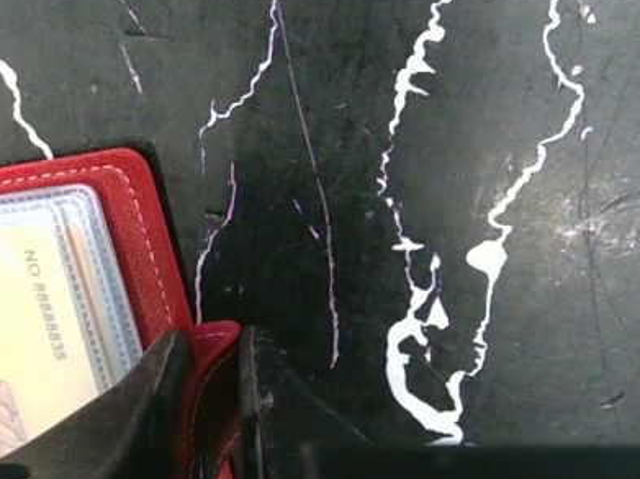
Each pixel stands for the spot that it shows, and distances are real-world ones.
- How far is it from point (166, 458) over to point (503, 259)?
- 0.074 m.
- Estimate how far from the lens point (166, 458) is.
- 0.097 m.
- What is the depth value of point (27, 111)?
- 0.138 m.
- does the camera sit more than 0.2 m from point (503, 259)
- Nope.
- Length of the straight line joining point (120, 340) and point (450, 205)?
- 0.076 m.
